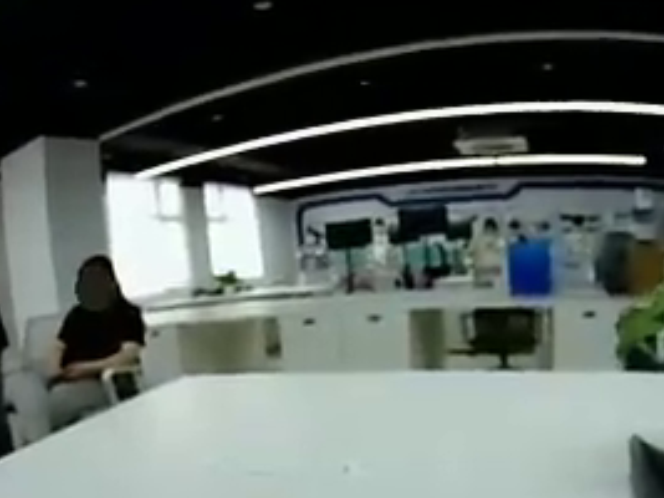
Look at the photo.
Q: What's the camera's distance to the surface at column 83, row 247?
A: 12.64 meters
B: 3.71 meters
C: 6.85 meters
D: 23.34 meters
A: B
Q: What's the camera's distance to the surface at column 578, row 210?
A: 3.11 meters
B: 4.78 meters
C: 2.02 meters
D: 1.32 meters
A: B
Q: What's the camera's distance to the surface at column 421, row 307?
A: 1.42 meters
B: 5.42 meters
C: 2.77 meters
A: C
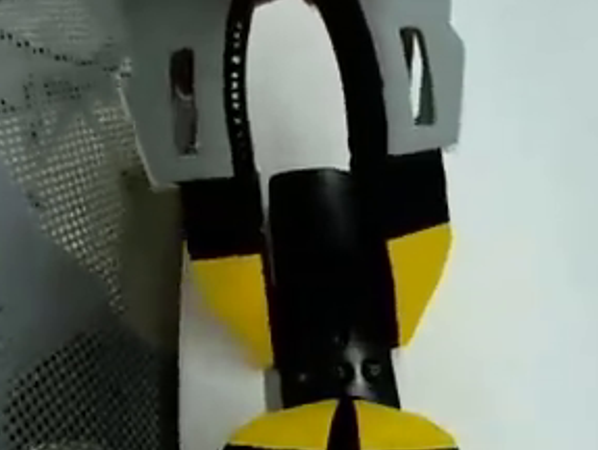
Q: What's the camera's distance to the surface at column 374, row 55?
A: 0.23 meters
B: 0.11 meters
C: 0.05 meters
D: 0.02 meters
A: B
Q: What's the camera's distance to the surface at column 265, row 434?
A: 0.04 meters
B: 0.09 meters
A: B
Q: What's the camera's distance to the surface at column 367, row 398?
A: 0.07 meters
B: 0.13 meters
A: B
